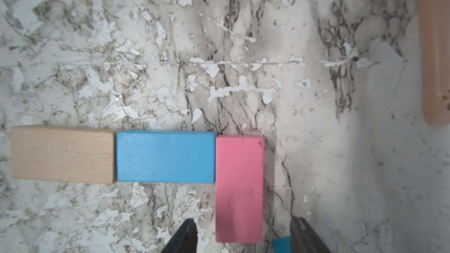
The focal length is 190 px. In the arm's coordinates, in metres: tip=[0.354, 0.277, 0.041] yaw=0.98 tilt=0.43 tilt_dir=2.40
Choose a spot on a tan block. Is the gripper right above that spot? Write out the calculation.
Tan block: at (54, 153)
Spot straight below the gripper: (238, 213)
Gap right in the picture ~ -0.106 m
Gap up in the picture ~ 0.032 m
Picture right, in the arm's axes = (cos(yaw), sin(yaw)) = (cos(0.98), sin(0.98)) = (0.557, 0.830)
Picture up, in the arm's axes = (-sin(yaw), cos(yaw)) = (-0.830, 0.557)
Move = gap right * picture right + gap up * picture up = -0.106 * (0.557, 0.830) + 0.032 * (-0.830, 0.557) = (-0.086, -0.070) m
New position = tip + move = (0.354, 0.277) + (-0.086, -0.070) = (0.268, 0.207) m
Length of the move = sqrt((-0.086)**2 + (-0.070)**2) = 0.111 m
Lined up (within 0.02 m)? 0.111 >= 0.02, so no
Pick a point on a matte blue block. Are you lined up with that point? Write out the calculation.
Matte blue block: at (156, 156)
Spot straight below the gripper: (238, 213)
Gap right in the picture ~ -0.048 m
Gap up in the picture ~ 0.032 m
Picture right, in the arm's axes = (cos(yaw), sin(yaw)) = (cos(0.98), sin(0.98)) = (0.557, 0.830)
Picture up, in the arm's axes = (-sin(yaw), cos(yaw)) = (-0.830, 0.557)
Move = gap right * picture right + gap up * picture up = -0.048 * (0.557, 0.830) + 0.032 * (-0.830, 0.557) = (-0.053, -0.022) m
New position = tip + move = (0.354, 0.277) + (-0.053, -0.022) = (0.301, 0.255) m
Length of the move = sqrt((-0.053)**2 + (-0.022)**2) = 0.057 m
Lined up (within 0.02 m)? 0.057 >= 0.02, so no
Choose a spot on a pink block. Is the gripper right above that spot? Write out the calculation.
Pink block: at (239, 150)
Spot straight below the gripper: (238, 213)
Gap right in the picture ~ 0.000 m
Gap up in the picture ~ 0.035 m
Picture right, in the arm's axes = (cos(yaw), sin(yaw)) = (cos(0.98), sin(0.98)) = (0.557, 0.830)
Picture up, in the arm's axes = (-sin(yaw), cos(yaw)) = (-0.830, 0.557)
Move = gap right * picture right + gap up * picture up = 0.000 * (0.557, 0.830) + 0.035 * (-0.830, 0.557) = (-0.029, 0.019) m
New position = tip + move = (0.354, 0.277) + (-0.029, 0.019) = (0.325, 0.296) m
Length of the move = sqrt((-0.029)**2 + 0.019**2) = 0.035 m
Lined up (within 0.02 m)? 0.035 >= 0.02, so no
